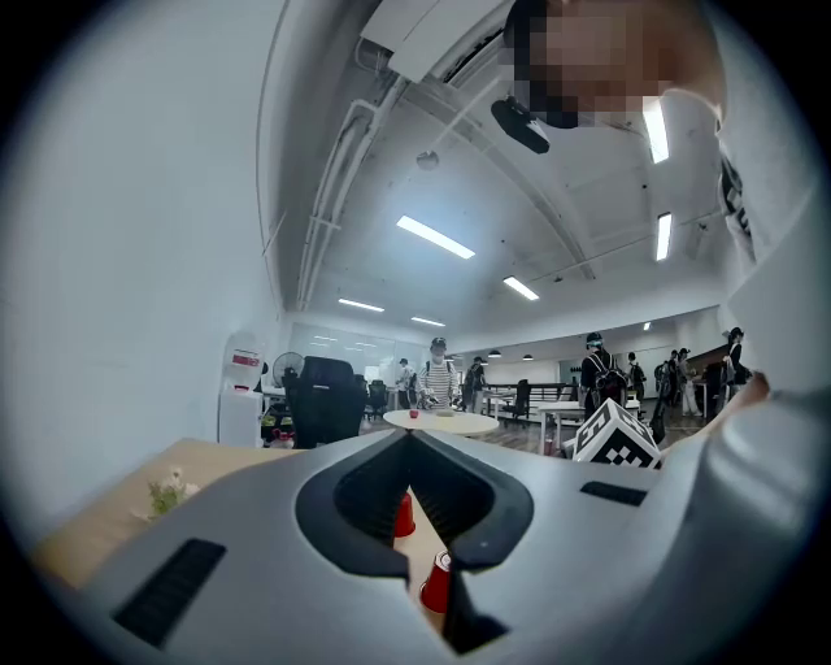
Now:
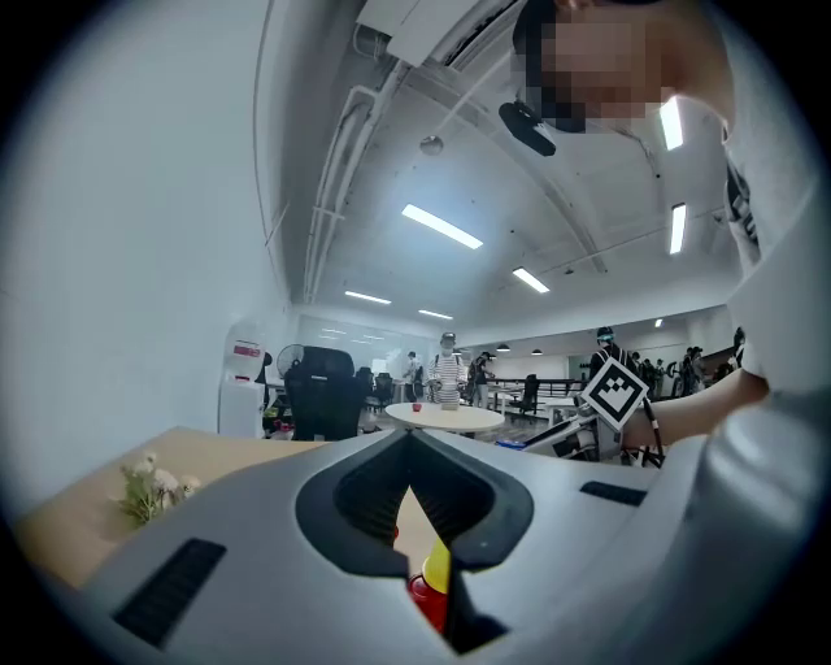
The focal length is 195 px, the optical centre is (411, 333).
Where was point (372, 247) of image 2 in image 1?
[365, 256]
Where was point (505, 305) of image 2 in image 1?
[496, 313]
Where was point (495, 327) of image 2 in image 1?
[486, 334]
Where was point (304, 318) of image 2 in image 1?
[297, 326]
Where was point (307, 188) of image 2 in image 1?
[303, 198]
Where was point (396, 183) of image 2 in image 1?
[391, 194]
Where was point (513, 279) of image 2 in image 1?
[503, 288]
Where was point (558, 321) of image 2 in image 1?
[548, 327]
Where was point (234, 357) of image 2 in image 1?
[233, 367]
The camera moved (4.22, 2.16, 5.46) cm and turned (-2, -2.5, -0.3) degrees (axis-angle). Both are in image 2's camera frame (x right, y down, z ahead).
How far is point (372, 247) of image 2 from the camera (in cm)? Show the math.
Same point in image 1: (365, 256)
Lens distortion: small
Corrected for the turn = (365, 256) rotated by (2, 2.5, 0.3) degrees = (374, 249)
Shift in x = 374 - 372 = 2 px, too small to triangulate
Estimated depth ~ 412.7 cm
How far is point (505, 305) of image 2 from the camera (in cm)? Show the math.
Same point in image 1: (496, 313)
Lens distortion: small
Corrected for the turn = (496, 313) rotated by (2, 2.5, 0.3) degrees = (507, 306)
Shift in x = 507 - 505 = 2 px, too small to triangulate
Estimated depth ~ 529.1 cm
